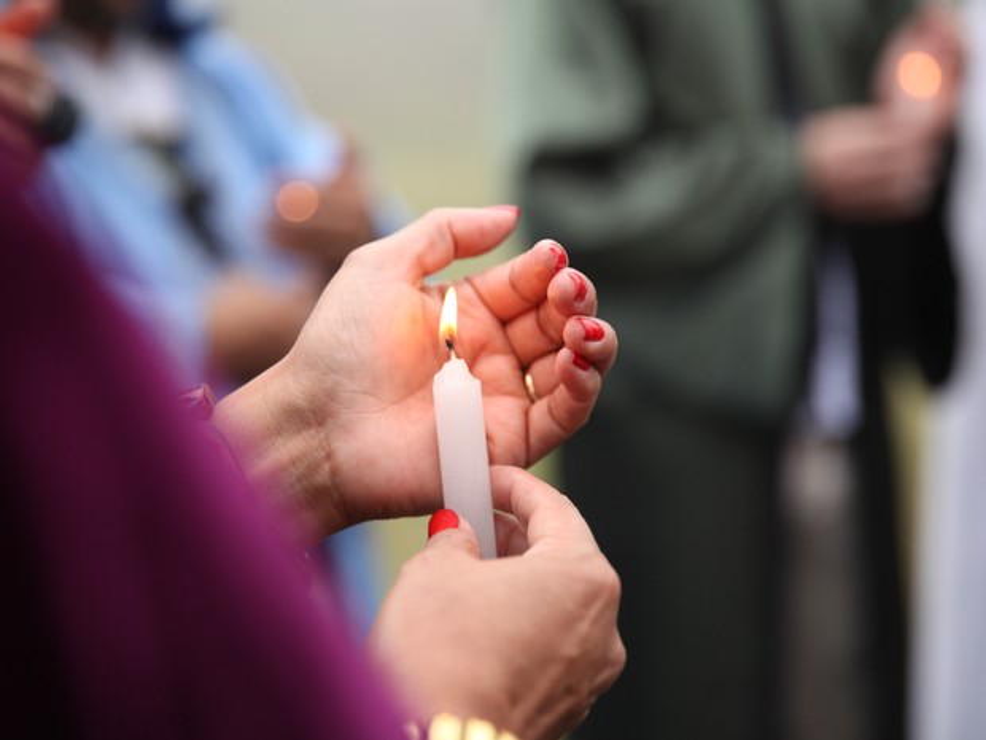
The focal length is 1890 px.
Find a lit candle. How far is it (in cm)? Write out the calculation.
Location: (463, 438)
Endpoints: (450, 288), (482, 556)
Span in the image = sqrt((482 - 450)^2 + (556 - 288)^2) = 270 px
Real span ≈ 10.0 cm
Distance from the camera = focal length * real span / span in the image = 1890 * 10.0 / 270 = 70.0 cm
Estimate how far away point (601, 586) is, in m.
0.67
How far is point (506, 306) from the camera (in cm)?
76.7
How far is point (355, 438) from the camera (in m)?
0.74
